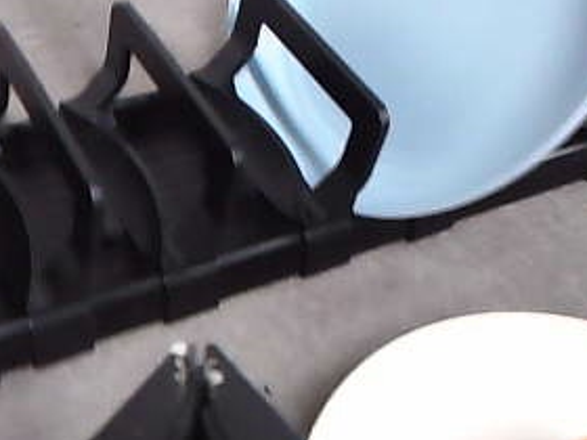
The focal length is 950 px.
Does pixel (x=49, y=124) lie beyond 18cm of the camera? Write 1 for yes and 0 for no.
1

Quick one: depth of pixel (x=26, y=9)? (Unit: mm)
505mm

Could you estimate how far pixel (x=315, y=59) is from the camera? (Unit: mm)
392mm

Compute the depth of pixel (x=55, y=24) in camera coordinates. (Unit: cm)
50.0cm

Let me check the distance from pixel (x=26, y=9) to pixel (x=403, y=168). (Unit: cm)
23.5cm

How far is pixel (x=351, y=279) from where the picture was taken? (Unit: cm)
41.0cm

